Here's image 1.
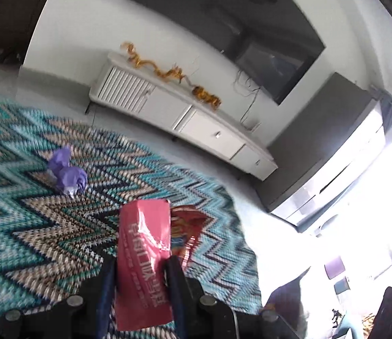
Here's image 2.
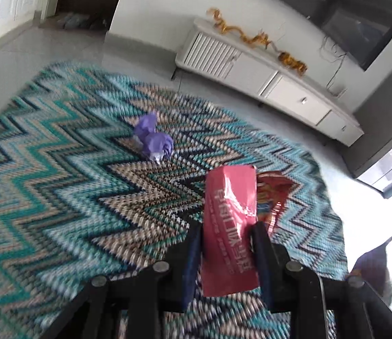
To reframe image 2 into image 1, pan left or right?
right

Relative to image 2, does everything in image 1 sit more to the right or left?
left

